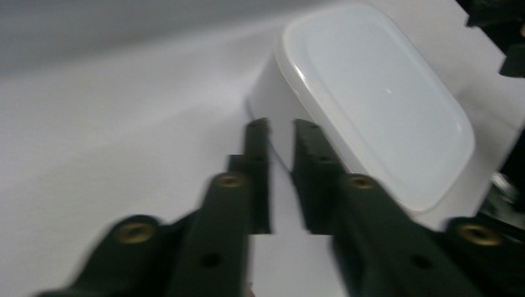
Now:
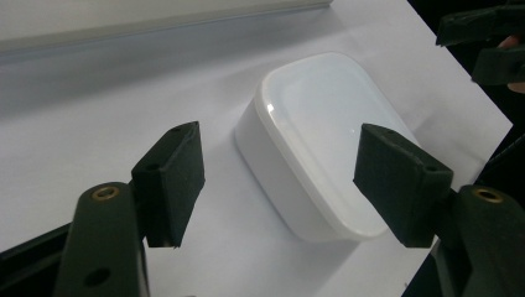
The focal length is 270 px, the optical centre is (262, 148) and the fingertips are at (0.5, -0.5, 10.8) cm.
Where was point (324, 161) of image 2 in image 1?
[361, 125]
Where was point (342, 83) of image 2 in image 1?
[372, 40]
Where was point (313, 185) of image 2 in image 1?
[351, 151]
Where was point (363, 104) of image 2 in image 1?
[397, 63]
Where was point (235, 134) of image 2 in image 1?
[250, 102]
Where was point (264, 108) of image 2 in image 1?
[289, 65]
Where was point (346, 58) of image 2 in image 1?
[374, 12]
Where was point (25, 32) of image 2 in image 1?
out of view
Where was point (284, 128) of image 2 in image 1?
[314, 87]
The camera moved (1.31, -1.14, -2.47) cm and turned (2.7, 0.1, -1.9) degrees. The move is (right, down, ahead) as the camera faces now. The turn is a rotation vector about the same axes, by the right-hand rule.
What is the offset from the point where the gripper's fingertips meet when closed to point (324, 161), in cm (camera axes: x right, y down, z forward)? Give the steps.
Match in image 1: (361, 125)
Lens distortion: small
Without the rotation = (361, 125) rotated by (-2.7, -0.1, 1.9) degrees = (361, 141)
Shift in x = 361 − 324 = 37 px
Pixels from centre = 361 − 262 = 99 px
Depth = (focal length × move right − pixels from centre × move ahead) / shift = (270 × 1.31 − 99 × (-2.47)) / 37 = (353.7 − (-244.53)) / 37 = 598.23 / 37 = 16.2 cm
Right of the camera = (x − centre x) × depth / focal length = (324 − 262) × 16.2 / 270 = 3.7 cm
Down from the camera = (y − centre y) × depth / focal length = (161 − 148) × 16.2 / 270 = 0.8 cm
From the fingertips = (right, down, depth) − fingertips = (3.7, 0.8, 16.2) − (0.5, -0.5, 10.8) = (3.2, 1.3, 5.4) cm
Would the fingertips close on that exact spot? no
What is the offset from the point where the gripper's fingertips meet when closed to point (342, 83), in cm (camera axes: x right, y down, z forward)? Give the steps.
Match in image 1: (372, 40)
Lens distortion: small
Without the rotation = (372, 40) rotated by (-2.7, -0.1, 1.9) degrees = (373, 58)
Shift in x = 373 − 342 = 31 px
Pixels from centre = 373 − 262 = 111 px
Depth = (focal length × move right − pixels from centre × move ahead) / shift = (270 × 1.31 − 111 × (-2.47)) / 31 = (353.7 − (-274.17)) / 31 = 627.87 / 31 = 20.3 cm
Right of the camera = (x − centre x) × depth / focal length = (342 − 262) × 20.3 / 270 = 6.0 cm
Down from the camera = (y − centre y) × depth / focal length = (83 − 148) × 20.3 / 270 = -4.9 cm
From the fingertips = (right, down, depth) − fingertips = (6.0, -4.9, 20.3) − (0.5, -0.5, 10.8) = (5.5, -4.4, 9.5) cm
Would the fingertips close on that exact spot? no
